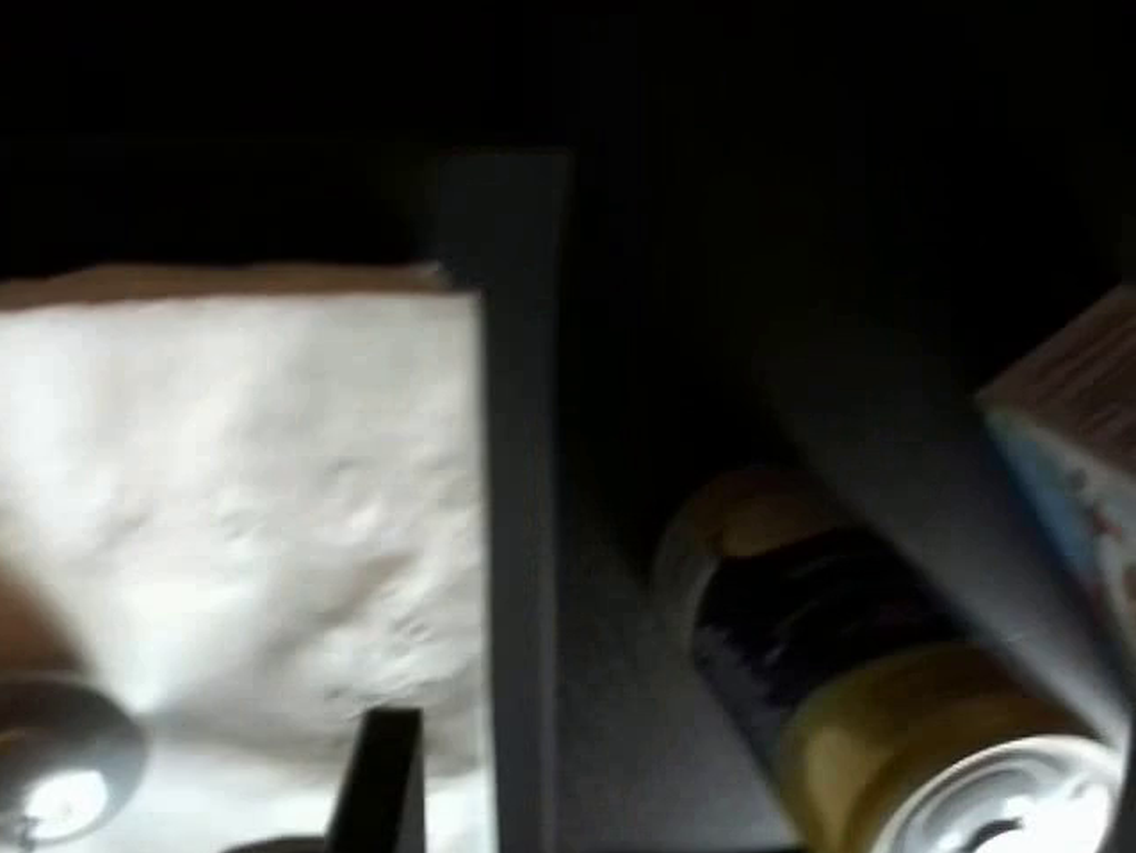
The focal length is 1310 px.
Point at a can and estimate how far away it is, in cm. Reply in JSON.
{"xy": [946, 779], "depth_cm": 22.7}
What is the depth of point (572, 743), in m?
0.376
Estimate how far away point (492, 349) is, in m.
0.281
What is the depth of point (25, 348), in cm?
22.0
